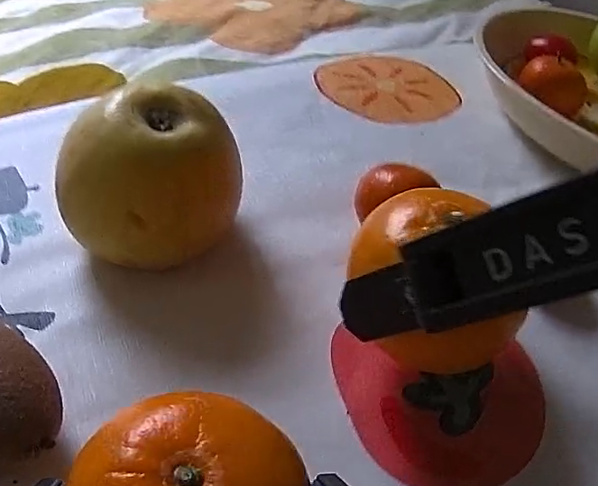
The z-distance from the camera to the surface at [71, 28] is 33 inches.
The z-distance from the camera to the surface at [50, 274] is 10 inches.
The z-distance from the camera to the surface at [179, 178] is 9 inches.
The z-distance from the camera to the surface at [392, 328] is 7 inches.
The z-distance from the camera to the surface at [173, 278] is 10 inches.
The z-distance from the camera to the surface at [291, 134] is 13 inches.
